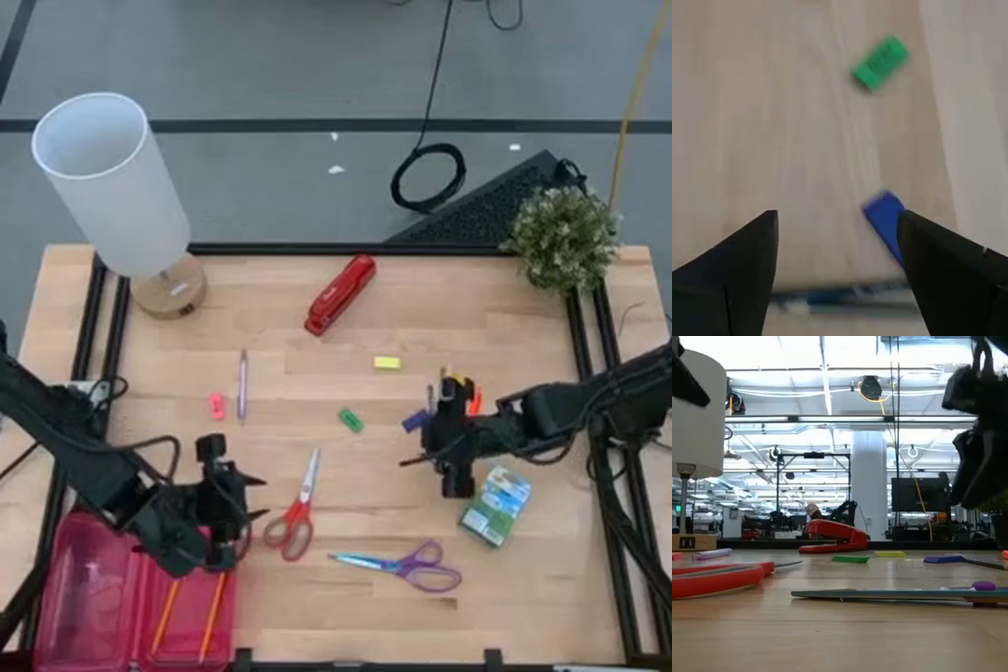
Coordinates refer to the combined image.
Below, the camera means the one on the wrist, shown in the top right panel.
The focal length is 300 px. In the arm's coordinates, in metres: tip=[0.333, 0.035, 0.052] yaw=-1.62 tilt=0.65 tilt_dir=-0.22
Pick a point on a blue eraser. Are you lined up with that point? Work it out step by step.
Blue eraser: pixel (885, 222)
Where the gripper would land, going straight down: (810, 233)
Gap right in the picture ≈ 0.043 m
Gap up in the picture ≈ 0.007 m
Picture right, in the arm's axes = (cos(yaw), sin(yaw)) = (cos(-1.62), sin(-1.62)) = (-0.049, -0.999)
Picture up, in the arm's axes = (-sin(yaw), cos(yaw)) = (0.999, -0.049)
Move = gap right · picture right + gap up · picture up = 0.043 · (-0.049, -0.999) + 0.007 · (0.999, -0.049) = (0.005, -0.043) m
New position = tip + move = (0.333, 0.035) + (0.005, -0.043) = (0.338, -0.008) m
Distance to move = √(0.005² + (-0.043)²) = 0.043 m
Lined up (within 0.02 m)? 0.043 ≥ 0.02, so no
